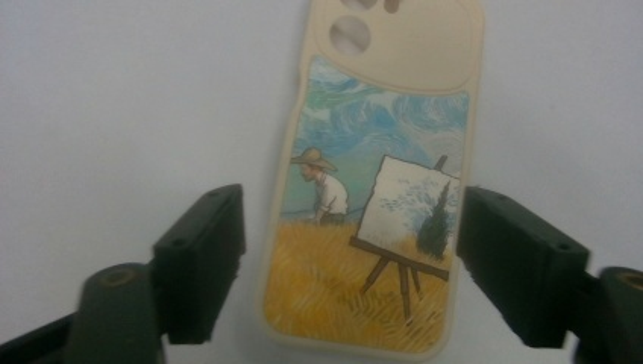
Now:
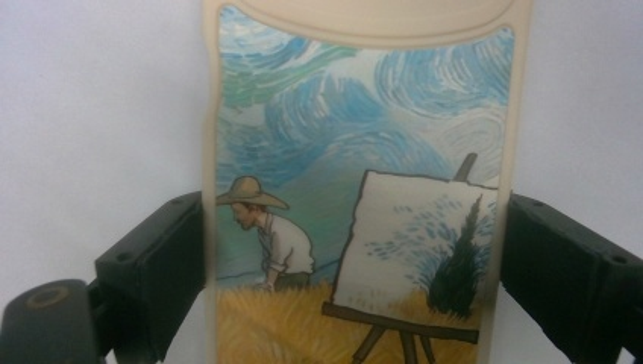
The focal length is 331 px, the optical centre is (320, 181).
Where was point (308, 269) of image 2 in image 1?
[344, 211]
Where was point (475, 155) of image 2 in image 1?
[446, 157]
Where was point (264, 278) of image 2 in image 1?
[314, 215]
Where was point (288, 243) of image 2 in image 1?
[333, 193]
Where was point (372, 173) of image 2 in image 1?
[387, 157]
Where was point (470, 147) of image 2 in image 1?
[443, 152]
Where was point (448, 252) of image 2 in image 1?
[429, 213]
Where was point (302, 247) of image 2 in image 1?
[342, 197]
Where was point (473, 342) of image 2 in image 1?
[445, 279]
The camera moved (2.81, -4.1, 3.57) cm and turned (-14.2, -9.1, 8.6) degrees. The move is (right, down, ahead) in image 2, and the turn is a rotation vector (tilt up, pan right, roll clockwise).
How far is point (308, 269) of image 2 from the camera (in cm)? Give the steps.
Same point in image 1: (344, 211)
Lens distortion: small
With the camera's turn undone = (344, 211) rotated by (14.2, 9.1, -8.6) degrees = (397, 120)
Parallax in y = 120 - 269 = -149 px
Pixels from centre = 120 - 181 = -61 px
Depth = (focal length · move down - pixels from centre · move ahead) / parallax = (331 · (-4.1) - (-61) · 3.57) / (-149) = (-1357.1 - (-217.77)) / (-149) = -1139.33 / (-149) = 7.6 cm
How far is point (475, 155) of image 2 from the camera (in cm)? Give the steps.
Same point in image 1: (446, 157)
Lens distortion: small
With the camera's turn undone = (446, 157) rotated by (14.2, 9.1, -8.6) degrees = (508, 40)
Parallax in y = 40 - 155 = -115 px
Pixels from centre = 40 - 181 = -141 px
Depth = (focal length · move down - pixels from centre · move ahead) / parallax = (331 · (-4.1) - (-141) · 3.57) / (-115) = (-1357.1 - (-503.37)) / (-115) = -853.73 / (-115) = 7.4 cm
